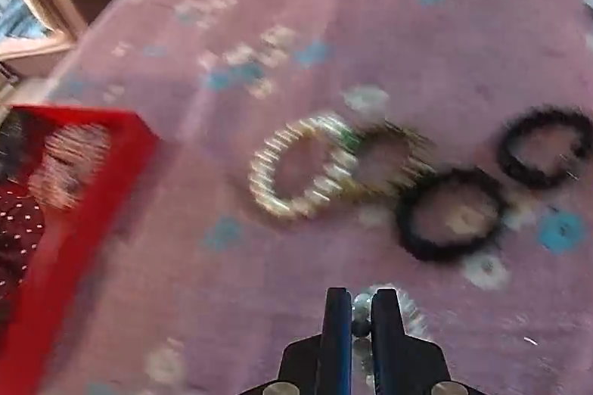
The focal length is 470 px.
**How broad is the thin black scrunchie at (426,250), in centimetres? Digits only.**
6

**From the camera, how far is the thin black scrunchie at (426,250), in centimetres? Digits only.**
22

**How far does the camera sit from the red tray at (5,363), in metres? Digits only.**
0.22

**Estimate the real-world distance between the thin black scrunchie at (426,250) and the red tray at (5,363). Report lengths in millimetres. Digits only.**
274

